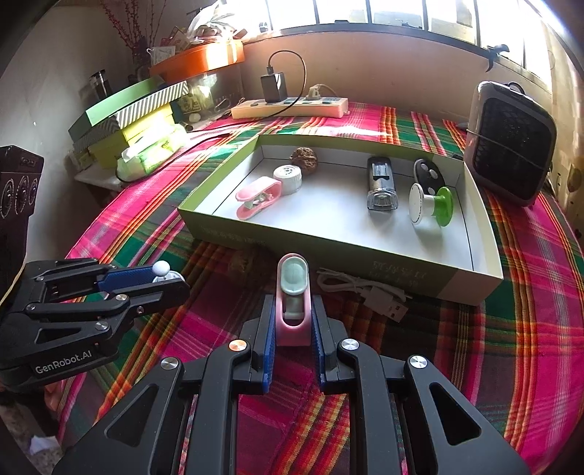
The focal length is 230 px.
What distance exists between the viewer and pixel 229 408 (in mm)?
51

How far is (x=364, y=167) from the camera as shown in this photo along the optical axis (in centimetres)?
22.8

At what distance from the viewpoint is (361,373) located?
6.3cm

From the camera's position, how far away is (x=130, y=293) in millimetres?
103

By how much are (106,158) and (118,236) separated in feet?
1.320

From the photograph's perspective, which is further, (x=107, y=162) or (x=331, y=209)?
(x=107, y=162)

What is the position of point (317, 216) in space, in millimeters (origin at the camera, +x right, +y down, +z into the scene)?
(23, -24, 188)

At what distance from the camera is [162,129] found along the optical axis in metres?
0.340

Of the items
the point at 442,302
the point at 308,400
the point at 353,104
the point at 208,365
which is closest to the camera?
the point at 208,365

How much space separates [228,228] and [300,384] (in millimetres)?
111

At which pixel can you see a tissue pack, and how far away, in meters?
(153, 154), 0.313 meters

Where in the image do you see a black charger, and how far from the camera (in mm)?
(272, 86), 383 mm

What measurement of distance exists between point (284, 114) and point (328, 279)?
38.6cm

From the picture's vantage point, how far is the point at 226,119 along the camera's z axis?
46.8 centimetres

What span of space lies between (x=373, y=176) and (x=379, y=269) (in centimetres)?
9.8

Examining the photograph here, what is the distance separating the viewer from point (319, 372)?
7.2 centimetres

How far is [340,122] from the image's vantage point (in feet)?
1.130

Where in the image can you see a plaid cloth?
[529, 292]

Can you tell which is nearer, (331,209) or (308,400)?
(308,400)

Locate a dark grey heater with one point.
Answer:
(511, 143)

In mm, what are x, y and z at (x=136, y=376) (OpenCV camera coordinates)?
(-111, 95, 113)

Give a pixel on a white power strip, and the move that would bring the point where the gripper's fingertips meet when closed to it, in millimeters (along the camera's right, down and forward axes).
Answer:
(295, 109), offset (9, -303, 256)
